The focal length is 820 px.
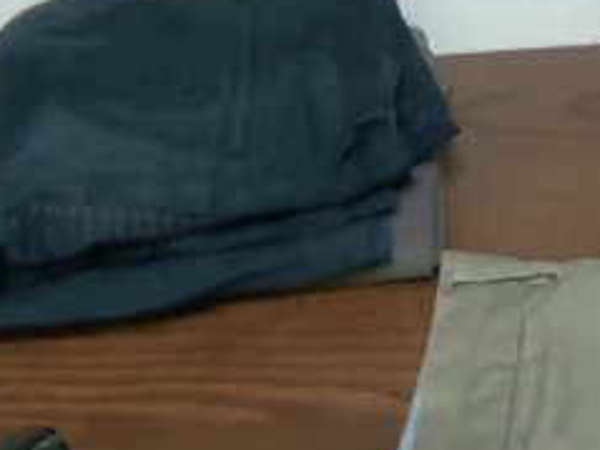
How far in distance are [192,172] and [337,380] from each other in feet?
0.420

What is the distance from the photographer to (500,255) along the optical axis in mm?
392

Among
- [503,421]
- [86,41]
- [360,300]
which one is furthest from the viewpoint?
[86,41]

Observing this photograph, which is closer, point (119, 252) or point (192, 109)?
point (119, 252)

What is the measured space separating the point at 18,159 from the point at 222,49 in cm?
13.7

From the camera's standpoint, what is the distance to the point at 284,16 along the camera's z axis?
516mm

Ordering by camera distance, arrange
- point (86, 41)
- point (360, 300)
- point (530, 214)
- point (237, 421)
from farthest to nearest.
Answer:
point (86, 41)
point (530, 214)
point (360, 300)
point (237, 421)

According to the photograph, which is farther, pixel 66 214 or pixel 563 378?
pixel 66 214

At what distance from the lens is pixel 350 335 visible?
368 mm

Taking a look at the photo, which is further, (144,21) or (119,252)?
(144,21)

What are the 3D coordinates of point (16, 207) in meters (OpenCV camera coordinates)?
(-0.123, -0.009, 0.394)

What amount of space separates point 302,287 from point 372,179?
0.206ft

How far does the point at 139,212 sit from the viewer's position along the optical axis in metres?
0.393

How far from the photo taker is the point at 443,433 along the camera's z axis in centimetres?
31.2

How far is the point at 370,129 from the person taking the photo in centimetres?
42.7

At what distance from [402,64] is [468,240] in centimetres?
12.4

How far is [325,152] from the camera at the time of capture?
1.373ft

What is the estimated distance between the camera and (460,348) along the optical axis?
1.132ft

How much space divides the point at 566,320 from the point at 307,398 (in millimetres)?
115

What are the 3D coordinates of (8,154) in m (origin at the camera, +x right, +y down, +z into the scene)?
(-0.141, -0.036, 0.439)

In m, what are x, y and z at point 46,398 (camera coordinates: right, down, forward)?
(-0.103, 0.072, 0.375)

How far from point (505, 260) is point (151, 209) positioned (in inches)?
6.54

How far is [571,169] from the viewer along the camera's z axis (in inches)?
17.37
